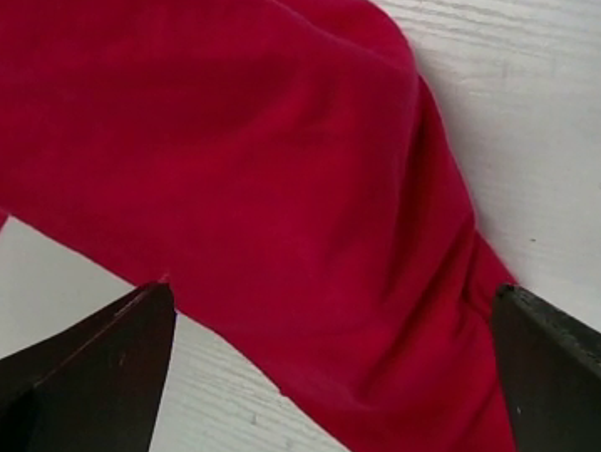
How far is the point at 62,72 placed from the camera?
0.598ft

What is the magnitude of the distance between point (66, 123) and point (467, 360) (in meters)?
0.141

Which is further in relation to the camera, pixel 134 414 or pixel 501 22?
pixel 501 22

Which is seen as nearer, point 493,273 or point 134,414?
point 134,414

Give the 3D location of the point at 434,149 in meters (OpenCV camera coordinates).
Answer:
(0.043, -0.024, 0.210)

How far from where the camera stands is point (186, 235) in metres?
0.196

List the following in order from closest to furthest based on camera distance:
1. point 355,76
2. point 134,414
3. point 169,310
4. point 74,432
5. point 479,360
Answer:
point 74,432 < point 134,414 < point 169,310 < point 355,76 < point 479,360

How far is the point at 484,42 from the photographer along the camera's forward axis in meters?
0.222

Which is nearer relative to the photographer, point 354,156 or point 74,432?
point 74,432

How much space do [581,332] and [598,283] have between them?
0.117 m

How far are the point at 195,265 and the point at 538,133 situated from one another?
0.394 feet

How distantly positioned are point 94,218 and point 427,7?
133mm

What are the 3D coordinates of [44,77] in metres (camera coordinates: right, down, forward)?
(-0.070, -0.041, 0.182)

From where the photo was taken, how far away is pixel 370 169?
19.1 cm

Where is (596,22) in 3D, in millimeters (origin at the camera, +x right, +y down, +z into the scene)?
(96, -66, 208)

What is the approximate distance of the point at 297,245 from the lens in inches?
7.63

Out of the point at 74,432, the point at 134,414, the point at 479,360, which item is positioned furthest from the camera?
the point at 479,360

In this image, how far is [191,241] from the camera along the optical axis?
0.646 feet

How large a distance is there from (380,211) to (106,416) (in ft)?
0.354

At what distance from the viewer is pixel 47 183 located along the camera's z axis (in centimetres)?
19.1

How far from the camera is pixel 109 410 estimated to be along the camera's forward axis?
0.364ft

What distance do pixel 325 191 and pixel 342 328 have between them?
4.5 centimetres

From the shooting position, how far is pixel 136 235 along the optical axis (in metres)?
0.197
